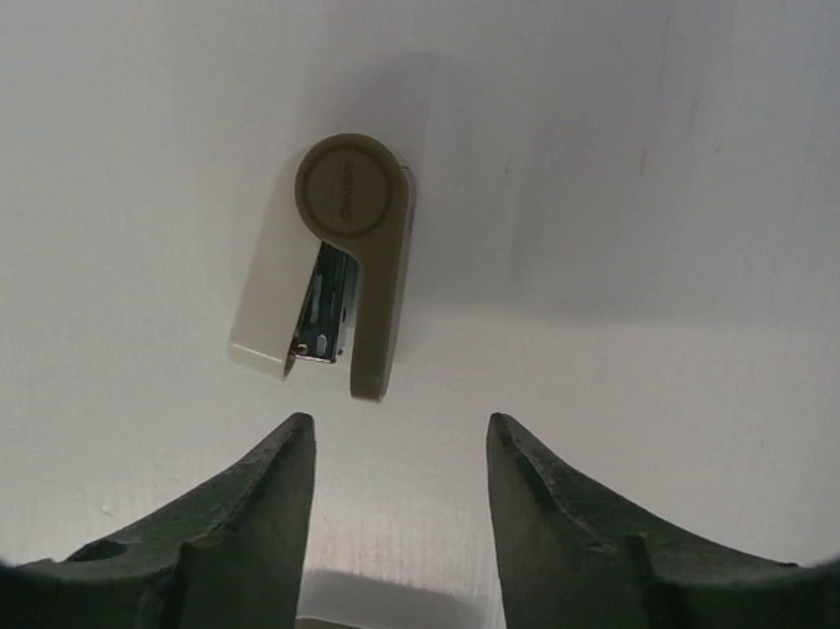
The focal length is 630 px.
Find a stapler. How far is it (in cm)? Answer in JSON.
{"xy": [330, 264], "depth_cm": 15.4}
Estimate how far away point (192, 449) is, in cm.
19.2
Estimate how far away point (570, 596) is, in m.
0.075
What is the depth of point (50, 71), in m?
0.166
